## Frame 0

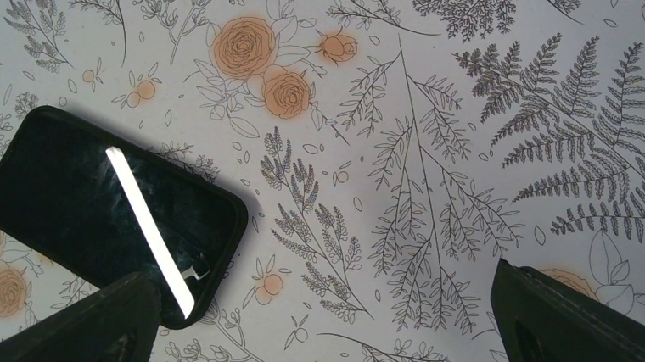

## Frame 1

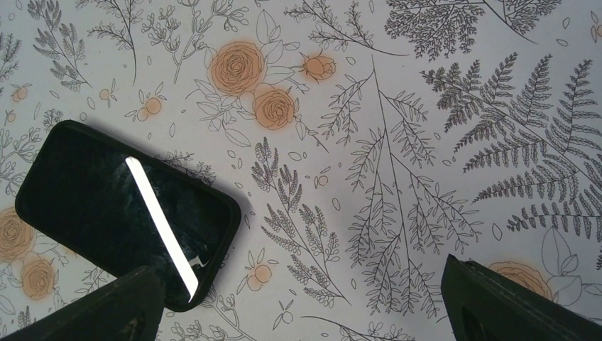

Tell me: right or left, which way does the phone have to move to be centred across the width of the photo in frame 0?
right
